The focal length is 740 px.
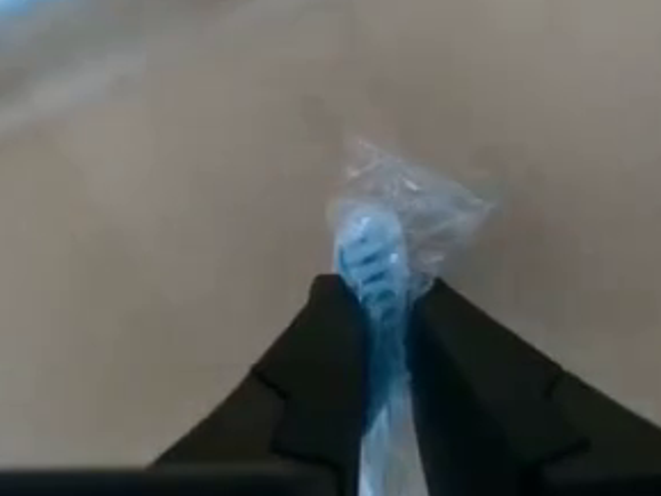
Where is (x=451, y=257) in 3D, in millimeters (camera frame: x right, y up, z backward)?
(18, -1, -110)

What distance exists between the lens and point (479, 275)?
4.35 inches

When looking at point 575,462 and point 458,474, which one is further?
point 458,474

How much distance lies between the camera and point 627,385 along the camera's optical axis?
11.2 cm

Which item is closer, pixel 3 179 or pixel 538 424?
pixel 538 424

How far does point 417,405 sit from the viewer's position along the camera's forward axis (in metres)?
0.100

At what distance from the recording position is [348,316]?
3.55 inches

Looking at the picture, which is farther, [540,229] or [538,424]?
[540,229]

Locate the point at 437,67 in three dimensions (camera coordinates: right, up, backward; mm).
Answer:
(15, 26, -105)

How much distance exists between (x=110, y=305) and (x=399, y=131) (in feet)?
0.171

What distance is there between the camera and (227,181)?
111mm

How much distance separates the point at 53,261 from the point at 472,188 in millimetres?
65

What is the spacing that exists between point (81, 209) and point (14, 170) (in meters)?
0.012

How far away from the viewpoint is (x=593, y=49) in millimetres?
103

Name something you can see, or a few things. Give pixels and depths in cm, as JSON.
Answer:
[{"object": "blue wrapped toothbrush", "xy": [376, 268], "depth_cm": 10.6}]

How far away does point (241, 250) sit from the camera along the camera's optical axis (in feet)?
0.371

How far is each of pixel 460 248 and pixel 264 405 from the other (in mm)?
51

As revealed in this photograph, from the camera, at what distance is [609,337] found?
11.1 centimetres
